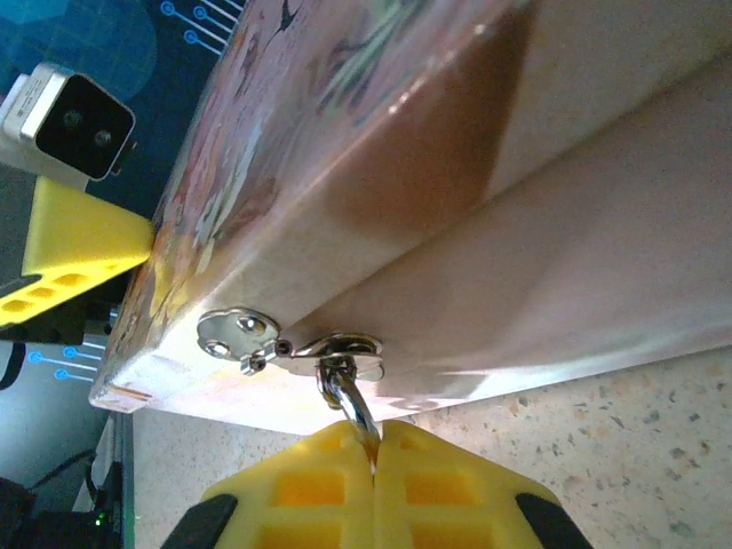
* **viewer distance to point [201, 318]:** 8 cm
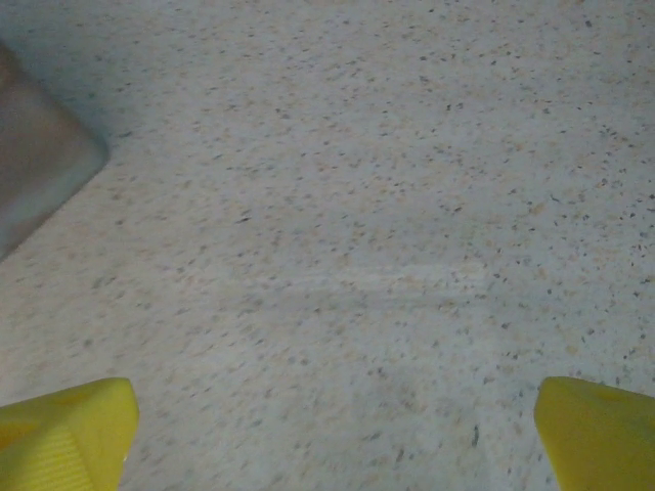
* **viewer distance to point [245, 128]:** 24 cm
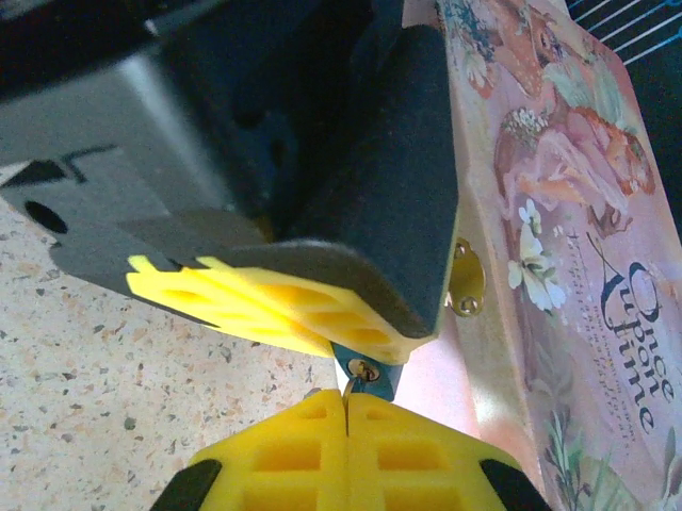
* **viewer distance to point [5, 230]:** 12 cm
